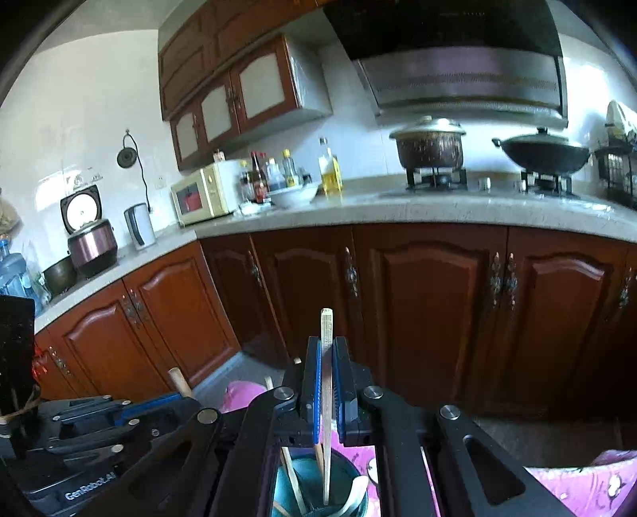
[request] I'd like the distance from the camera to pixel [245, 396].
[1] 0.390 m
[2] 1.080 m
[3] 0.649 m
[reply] 1
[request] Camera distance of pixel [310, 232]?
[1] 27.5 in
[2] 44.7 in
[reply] 1
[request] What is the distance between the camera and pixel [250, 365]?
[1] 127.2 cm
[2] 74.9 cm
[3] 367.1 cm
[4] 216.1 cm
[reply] 1
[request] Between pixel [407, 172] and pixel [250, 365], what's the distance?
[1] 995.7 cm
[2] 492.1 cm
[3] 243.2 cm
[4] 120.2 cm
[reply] 4
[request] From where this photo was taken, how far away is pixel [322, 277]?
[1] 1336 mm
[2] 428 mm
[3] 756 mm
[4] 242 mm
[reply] 3
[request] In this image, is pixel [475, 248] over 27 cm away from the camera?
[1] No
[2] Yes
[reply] 2
